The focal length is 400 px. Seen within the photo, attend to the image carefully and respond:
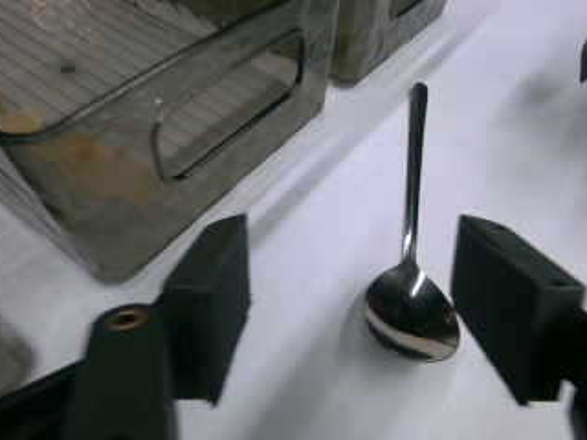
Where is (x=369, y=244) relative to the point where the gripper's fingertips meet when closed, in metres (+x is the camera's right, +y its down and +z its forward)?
(0.017, 0.005, 0.065)

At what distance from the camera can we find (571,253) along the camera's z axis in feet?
0.594

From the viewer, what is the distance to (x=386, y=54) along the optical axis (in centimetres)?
26.0

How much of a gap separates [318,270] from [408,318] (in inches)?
1.66

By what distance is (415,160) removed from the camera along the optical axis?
209 millimetres

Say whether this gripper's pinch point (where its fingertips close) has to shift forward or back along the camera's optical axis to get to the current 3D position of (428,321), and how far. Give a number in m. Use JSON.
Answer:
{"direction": "forward", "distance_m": 0.031}

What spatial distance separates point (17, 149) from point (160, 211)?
5.8 centimetres

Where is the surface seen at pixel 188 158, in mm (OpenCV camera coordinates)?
(-51, -30, 196)

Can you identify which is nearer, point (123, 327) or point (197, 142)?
point (123, 327)

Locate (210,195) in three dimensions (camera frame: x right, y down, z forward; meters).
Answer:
(-0.036, -0.011, 0.174)

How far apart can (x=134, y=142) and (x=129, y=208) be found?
2.6 cm

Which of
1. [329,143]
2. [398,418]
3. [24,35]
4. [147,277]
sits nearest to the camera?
[398,418]

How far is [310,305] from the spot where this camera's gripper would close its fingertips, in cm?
5.5

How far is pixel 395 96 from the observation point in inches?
9.56

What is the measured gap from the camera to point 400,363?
14.6 centimetres

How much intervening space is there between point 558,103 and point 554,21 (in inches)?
5.02

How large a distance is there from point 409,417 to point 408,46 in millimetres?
245

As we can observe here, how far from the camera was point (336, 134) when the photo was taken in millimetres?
217

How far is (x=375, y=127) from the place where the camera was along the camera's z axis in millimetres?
224

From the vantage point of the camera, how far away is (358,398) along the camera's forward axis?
13.8 cm

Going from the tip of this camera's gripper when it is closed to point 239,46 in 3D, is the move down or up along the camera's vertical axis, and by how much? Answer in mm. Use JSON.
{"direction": "up", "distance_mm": 66}

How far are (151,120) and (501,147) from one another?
0.631 ft

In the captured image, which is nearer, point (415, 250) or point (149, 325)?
point (149, 325)

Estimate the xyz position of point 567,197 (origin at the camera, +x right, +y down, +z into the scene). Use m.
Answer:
(0.147, -0.012, 0.203)

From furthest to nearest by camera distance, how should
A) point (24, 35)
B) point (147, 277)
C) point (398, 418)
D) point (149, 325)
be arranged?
point (24, 35), point (147, 277), point (398, 418), point (149, 325)

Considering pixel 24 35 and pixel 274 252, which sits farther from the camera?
pixel 24 35

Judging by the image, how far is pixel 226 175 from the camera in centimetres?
17.6
